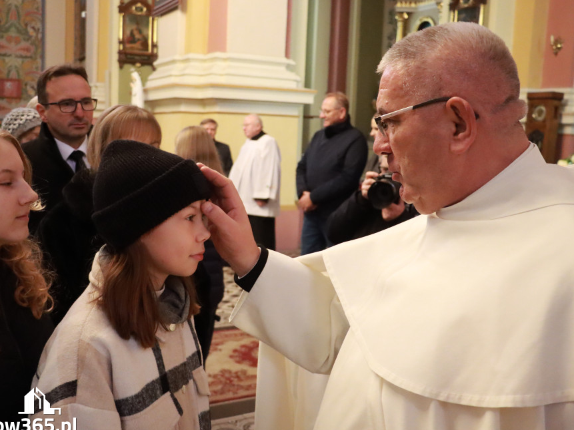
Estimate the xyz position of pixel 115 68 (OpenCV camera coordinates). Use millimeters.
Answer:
(-3027, -2586, 10637)

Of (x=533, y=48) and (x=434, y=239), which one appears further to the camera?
(x=533, y=48)

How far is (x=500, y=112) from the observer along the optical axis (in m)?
1.44

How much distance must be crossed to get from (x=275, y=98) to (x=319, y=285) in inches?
227

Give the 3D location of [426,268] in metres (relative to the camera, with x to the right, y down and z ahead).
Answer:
(0.34, 0.13, 1.48)

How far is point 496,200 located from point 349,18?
11131mm

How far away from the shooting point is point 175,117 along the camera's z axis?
7467 millimetres

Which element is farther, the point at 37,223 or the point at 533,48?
the point at 533,48

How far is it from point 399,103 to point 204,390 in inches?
35.3

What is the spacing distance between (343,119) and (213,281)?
285cm

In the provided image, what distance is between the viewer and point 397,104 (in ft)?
4.92

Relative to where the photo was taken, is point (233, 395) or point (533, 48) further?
point (533, 48)

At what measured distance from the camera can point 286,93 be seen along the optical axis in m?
7.41

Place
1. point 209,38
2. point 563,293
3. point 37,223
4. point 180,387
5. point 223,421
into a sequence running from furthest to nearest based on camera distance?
point 209,38 → point 223,421 → point 37,223 → point 180,387 → point 563,293

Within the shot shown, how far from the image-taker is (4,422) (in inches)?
58.1

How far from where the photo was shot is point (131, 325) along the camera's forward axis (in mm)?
1381

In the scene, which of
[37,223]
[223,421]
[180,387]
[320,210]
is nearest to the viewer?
[180,387]

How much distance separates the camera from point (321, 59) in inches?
466

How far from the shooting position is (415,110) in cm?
146

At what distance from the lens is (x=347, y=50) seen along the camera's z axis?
39.3 feet

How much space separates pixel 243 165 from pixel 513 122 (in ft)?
15.6

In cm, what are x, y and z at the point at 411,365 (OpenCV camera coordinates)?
(27, 32, 131)

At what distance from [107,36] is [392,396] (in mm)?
11733
